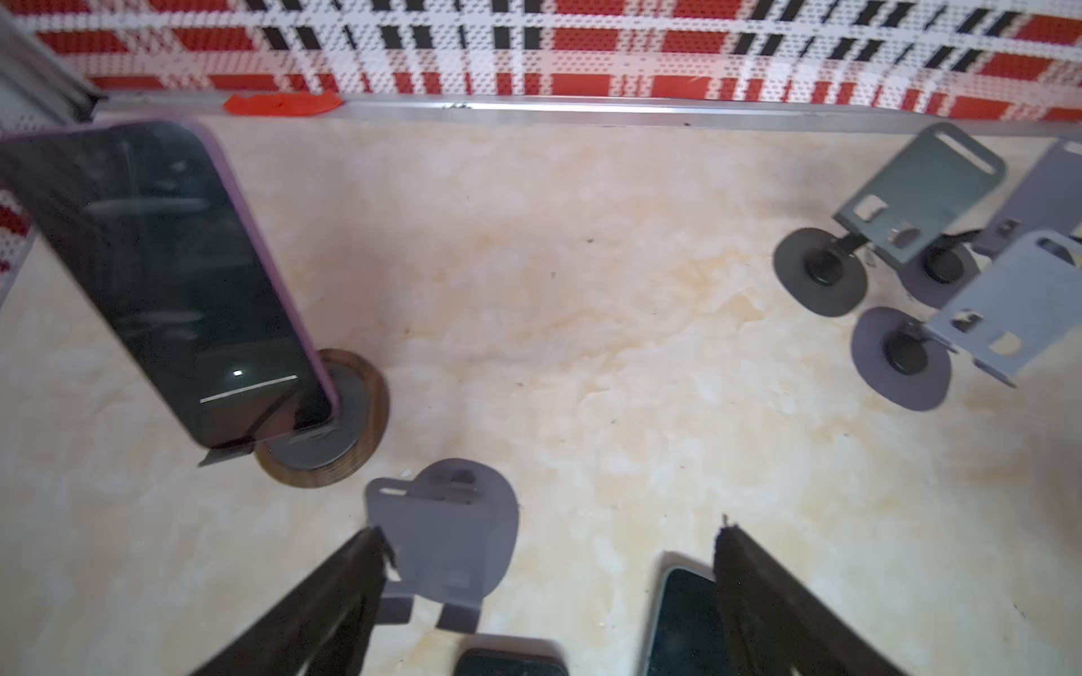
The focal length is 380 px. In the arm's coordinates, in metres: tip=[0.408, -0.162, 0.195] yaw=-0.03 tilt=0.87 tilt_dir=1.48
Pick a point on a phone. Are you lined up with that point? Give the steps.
Phone: at (164, 275)
Where the gripper would land if lowered straight down: (525, 525)
Error right in the picture ≈ -0.163 m
Error up in the picture ≈ 0.099 m
Picture right, in the arm's axes = (cos(yaw), sin(yaw)) = (cos(-0.03), sin(-0.03)) = (1.000, -0.030)
Picture up, in the arm's axes = (-sin(yaw), cos(yaw)) = (0.030, 1.000)
Move = error right * picture right + error up * picture up = -0.163 * (1.000, -0.030) + 0.099 * (0.030, 1.000) = (-0.160, 0.104) m
Goal = tip + move = (0.408, -0.162) + (-0.160, 0.104) = (0.248, -0.058) m
Length of the move = sqrt((-0.160)^2 + 0.104^2) = 0.191 m
Lined up (within 0.02 m)? 0.191 >= 0.02, so no
